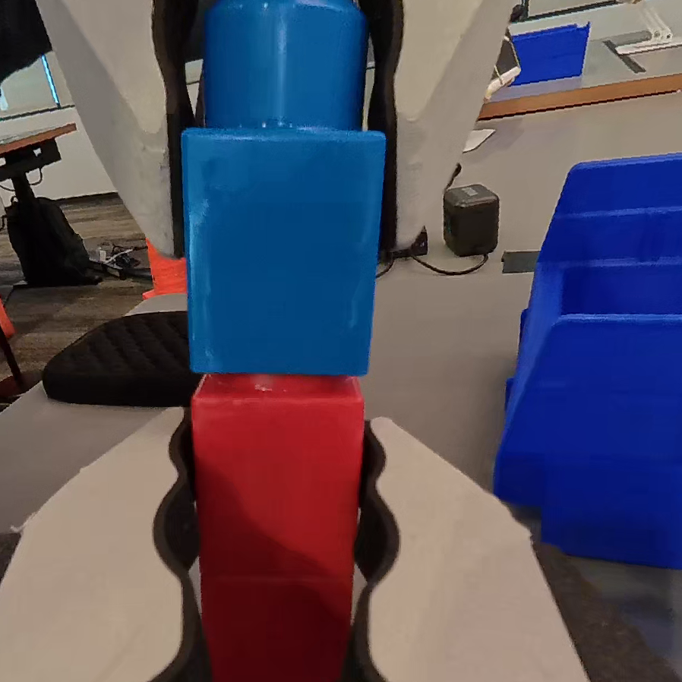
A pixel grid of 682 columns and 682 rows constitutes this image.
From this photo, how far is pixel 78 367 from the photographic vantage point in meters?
0.417

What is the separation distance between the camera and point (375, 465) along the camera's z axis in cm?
11.1

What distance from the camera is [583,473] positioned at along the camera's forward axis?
213mm

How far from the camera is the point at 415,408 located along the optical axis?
1.167 ft

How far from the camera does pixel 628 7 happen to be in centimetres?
448.3

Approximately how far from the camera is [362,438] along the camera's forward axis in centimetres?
11.2

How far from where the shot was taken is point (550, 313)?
323 millimetres

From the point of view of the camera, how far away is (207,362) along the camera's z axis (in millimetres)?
105

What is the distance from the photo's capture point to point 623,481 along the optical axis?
8.29 inches
